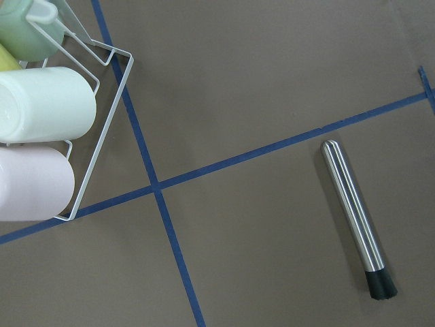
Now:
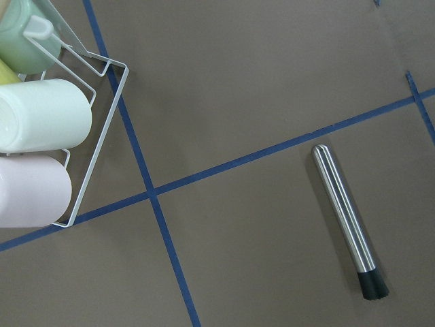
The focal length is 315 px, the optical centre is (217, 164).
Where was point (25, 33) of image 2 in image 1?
[27, 16]
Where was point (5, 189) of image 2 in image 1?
[6, 180]
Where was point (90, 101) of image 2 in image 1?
[93, 91]
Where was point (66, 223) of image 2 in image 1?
[67, 217]
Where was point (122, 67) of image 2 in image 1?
[127, 56]
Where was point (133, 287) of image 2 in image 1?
[136, 283]
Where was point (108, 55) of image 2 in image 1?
[112, 43]
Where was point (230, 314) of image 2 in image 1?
[234, 312]
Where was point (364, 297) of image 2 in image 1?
[372, 296]
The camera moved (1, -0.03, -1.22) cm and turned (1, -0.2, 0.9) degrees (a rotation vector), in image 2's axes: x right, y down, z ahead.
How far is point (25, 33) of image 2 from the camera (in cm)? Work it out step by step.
In image 1: (27, 16)
Lens distortion: small
Corrected for the turn = (27, 16) rotated by (-1, 0.2, -0.9) degrees = (28, 26)
Parallax in y = 26 - 33 = -7 px, too small to triangulate
Estimated depth: about 28.7 cm
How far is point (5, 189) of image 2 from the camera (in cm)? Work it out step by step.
In image 1: (6, 180)
Lens distortion: small
Corrected for the turn = (6, 180) rotated by (-1, 0.2, -0.9) degrees = (8, 189)
Parallax in x = 8 - 5 = 3 px, too small to triangulate
Estimated depth: about 26.1 cm
